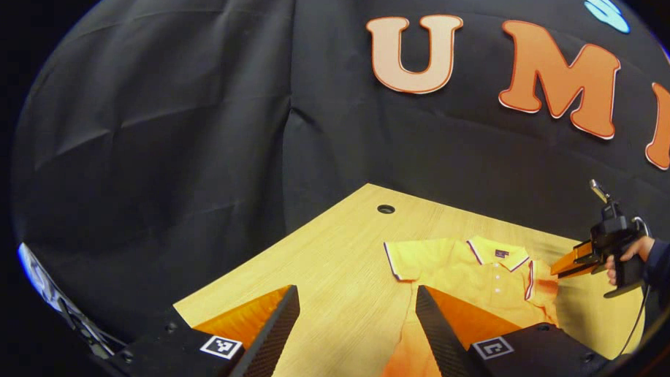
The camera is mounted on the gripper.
[request] which one is more distant point column 458, row 264 or point column 246, row 204
[reply] point column 246, row 204
[request] Give the depth of the light wooden table located at column 336, row 302 relative to the camera. [cm]
[reply] 39.7
[request] Of the two, the orange short-sleeved polo shirt located at column 476, row 272 and point column 312, row 94, which is closest to the camera?
[reply] orange short-sleeved polo shirt located at column 476, row 272
[request] Using depth, how far is point column 421, row 255 from the orange short-sleeved polo shirt located at column 476, row 272 in cm?
[reply] 14.4
[request] In the actual world, point column 458, row 264 is how far from the light wooden table located at column 336, row 302 in cm?
[reply] 29.7
[request] From where this photo was taken, how far away is point column 379, row 332 in cm?
[reply] 32.4
